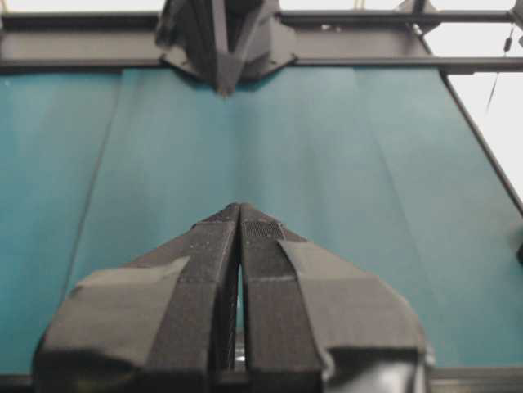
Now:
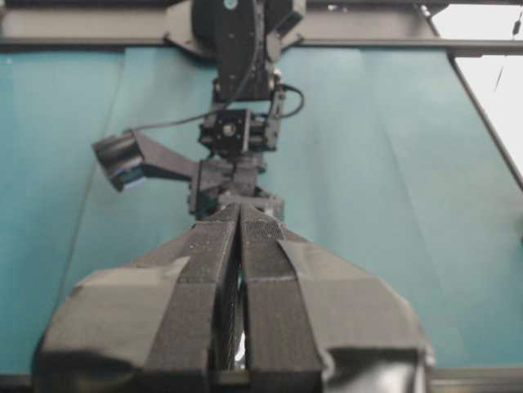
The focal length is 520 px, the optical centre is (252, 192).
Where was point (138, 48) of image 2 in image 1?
[135, 70]
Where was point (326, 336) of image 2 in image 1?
on the gripper
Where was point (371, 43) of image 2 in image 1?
[364, 62]
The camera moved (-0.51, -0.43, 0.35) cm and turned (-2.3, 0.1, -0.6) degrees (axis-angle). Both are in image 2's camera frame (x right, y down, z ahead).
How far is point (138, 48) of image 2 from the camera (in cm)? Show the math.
Match in image 1: (135, 70)
Lens distortion: small
With the camera's turn undone = (135, 70) rotated by (2.3, -0.1, 0.6) degrees = (134, 46)
Disparity in x = 134 - 138 = -4 px, too small to triangulate
Depth ~ 58.8 cm
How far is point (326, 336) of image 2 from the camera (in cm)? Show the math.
Match in image 1: it moves with the camera, so can't triangulate
Depth ~ 6.4 cm
